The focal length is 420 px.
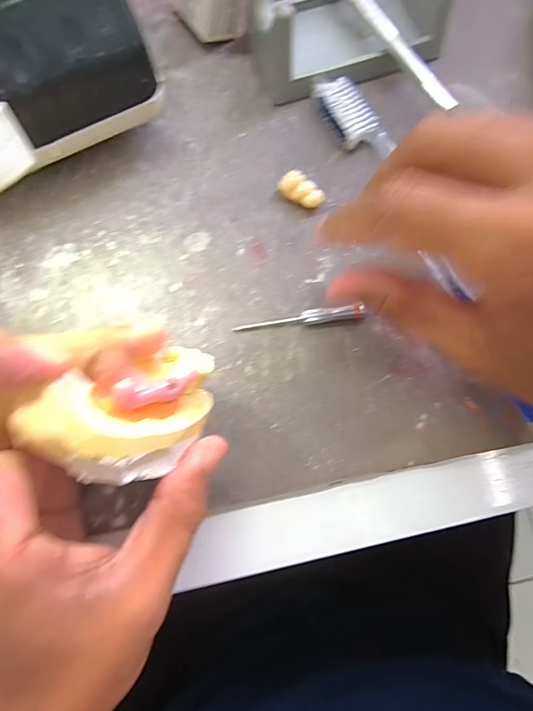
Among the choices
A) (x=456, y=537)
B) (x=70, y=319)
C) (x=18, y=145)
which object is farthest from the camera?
(x=456, y=537)

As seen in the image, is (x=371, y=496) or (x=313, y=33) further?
(x=313, y=33)

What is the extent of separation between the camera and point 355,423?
0.608 feet

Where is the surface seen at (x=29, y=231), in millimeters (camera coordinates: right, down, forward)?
(-117, -61, 207)

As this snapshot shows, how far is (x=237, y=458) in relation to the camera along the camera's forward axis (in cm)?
18.3

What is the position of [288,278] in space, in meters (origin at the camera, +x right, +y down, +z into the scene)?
(0.011, -0.037, 0.201)

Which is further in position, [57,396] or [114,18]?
[114,18]

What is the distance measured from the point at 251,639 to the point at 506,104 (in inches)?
18.02

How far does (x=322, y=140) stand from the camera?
0.216m

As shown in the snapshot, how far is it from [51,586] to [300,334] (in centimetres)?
13.1

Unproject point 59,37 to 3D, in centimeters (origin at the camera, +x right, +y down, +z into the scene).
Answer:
(-8.0, -12.3, 16.2)

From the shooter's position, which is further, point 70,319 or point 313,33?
point 313,33

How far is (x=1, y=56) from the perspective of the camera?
159mm

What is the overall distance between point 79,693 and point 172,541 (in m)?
0.046

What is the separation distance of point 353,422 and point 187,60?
0.215 metres

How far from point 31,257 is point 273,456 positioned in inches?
5.94

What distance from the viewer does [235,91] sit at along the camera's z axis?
223 millimetres

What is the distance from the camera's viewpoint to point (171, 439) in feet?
0.451

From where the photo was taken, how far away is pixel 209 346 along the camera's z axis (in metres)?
0.193

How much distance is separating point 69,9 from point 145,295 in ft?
0.365

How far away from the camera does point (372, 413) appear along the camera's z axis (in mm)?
187

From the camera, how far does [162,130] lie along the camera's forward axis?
0.218 meters

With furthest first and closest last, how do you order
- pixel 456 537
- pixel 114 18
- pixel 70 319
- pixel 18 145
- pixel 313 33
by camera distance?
pixel 456 537
pixel 313 33
pixel 70 319
pixel 114 18
pixel 18 145
